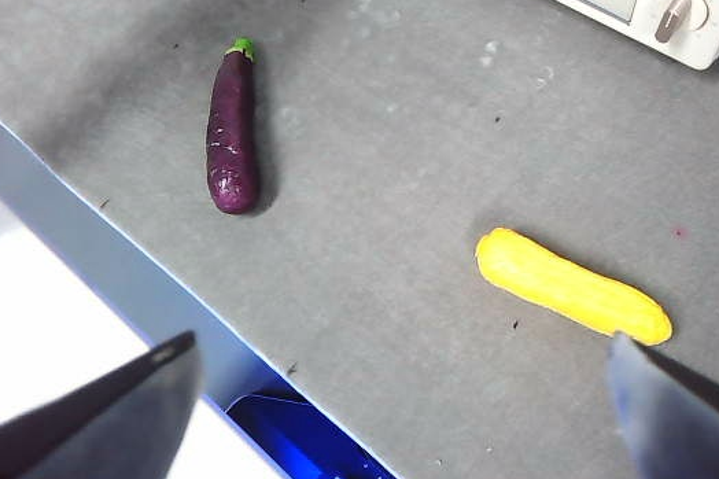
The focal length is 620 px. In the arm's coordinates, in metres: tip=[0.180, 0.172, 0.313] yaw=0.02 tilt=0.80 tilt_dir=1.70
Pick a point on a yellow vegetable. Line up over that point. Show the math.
Yellow vegetable: pixel (515, 264)
Where the gripper would land: (448, 452)
Gap right in the picture ≈ 0.046 m
Gap up in the picture ≈ 0.113 m
Picture right, in the arm's axes = (cos(yaw), sin(yaw)) = (cos(0.02), sin(0.02)) = (1.000, 0.020)
Picture up, in the arm's axes = (-sin(yaw), cos(yaw)) = (-0.020, 1.000)
Move = gap right × picture right + gap up × picture up = 0.046 × (1.000, 0.020) + 0.113 × (-0.020, 1.000) = (0.044, 0.114) m
Goal = tip + move = (0.180, 0.172) + (0.044, 0.114) = (0.224, 0.286) m
Length of the move = √(0.044² + 0.114²) = 0.122 m
Lined up to begin with (within 0.02 m)? 0.122 ≥ 0.02, so no
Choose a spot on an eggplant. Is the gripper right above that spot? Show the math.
Eggplant: pixel (232, 159)
Where the gripper would land: (448, 452)
Gap right in the picture ≈ -0.158 m
Gap up in the picture ≈ 0.203 m
Picture right, in the arm's axes = (cos(yaw), sin(yaw)) = (cos(0.02), sin(0.02)) = (1.000, 0.020)
Picture up, in the arm's axes = (-sin(yaw), cos(yaw)) = (-0.020, 1.000)
Move = gap right × picture right + gap up × picture up = -0.158 × (1.000, 0.020) + 0.203 × (-0.020, 1.000) = (-0.162, 0.200) m
Goal = tip + move = (0.180, 0.172) + (-0.162, 0.200) = (0.018, 0.372) m
Length of the move = √((-0.162)² + 0.200²) = 0.257 m
Lined up (within 0.02 m)? 0.257 ≥ 0.02, so no
